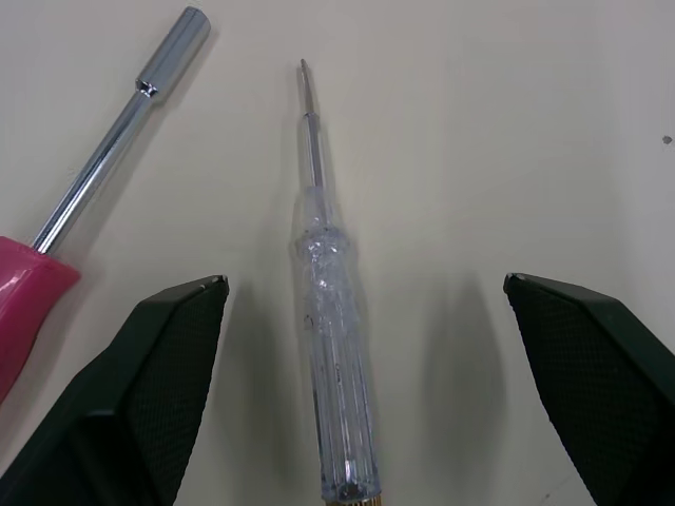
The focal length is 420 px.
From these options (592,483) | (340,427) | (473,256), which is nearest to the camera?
(592,483)

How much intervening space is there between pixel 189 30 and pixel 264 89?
0.101 ft

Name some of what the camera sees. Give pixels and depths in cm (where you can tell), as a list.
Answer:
- clear-handled screwdriver (328, 316)
- pink-handled driver (100, 168): 11.7 cm

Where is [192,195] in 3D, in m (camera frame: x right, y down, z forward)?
(-0.043, -0.019, 0.123)

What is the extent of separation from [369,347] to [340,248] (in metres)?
0.03

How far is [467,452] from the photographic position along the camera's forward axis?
10.4 centimetres

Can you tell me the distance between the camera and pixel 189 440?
77 mm

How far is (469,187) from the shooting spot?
0.410 ft

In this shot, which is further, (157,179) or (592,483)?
(157,179)

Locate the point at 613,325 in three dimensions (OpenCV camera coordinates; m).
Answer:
(0.046, 0.011, 0.067)

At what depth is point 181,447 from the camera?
0.239 feet

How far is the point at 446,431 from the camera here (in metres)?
0.11

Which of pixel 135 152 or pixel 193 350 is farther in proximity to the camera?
pixel 135 152

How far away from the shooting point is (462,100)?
134 mm

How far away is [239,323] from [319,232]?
3.3 centimetres

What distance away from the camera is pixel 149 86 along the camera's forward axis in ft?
0.41

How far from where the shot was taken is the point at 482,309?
0.375 feet
